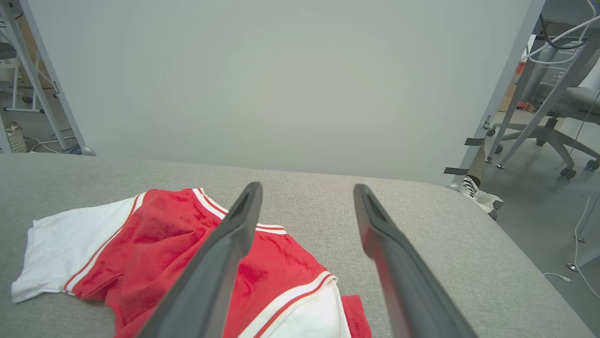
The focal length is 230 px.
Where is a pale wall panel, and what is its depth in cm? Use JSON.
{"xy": [281, 80], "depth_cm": 56.9}
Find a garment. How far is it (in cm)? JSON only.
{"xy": [154, 244], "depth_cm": 20.6}
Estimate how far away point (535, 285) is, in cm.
26.2
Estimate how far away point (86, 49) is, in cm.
58.1
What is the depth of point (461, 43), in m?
0.480
